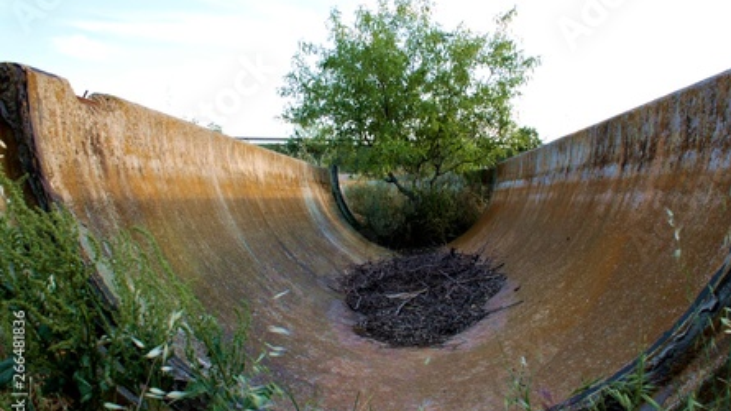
The z-distance from the camera to the pile of dried branches is 3.3 metres.
